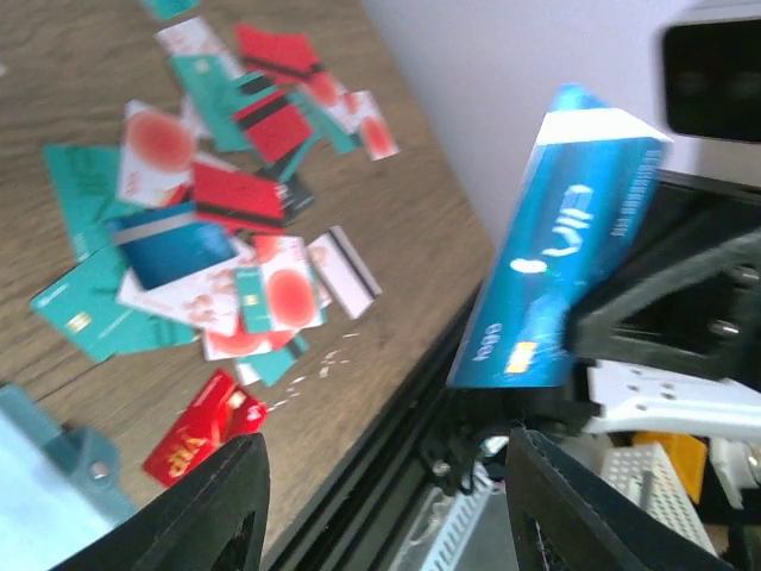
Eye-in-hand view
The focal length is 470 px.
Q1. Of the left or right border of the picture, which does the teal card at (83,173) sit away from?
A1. right

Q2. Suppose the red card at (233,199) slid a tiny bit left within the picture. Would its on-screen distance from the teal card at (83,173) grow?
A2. no

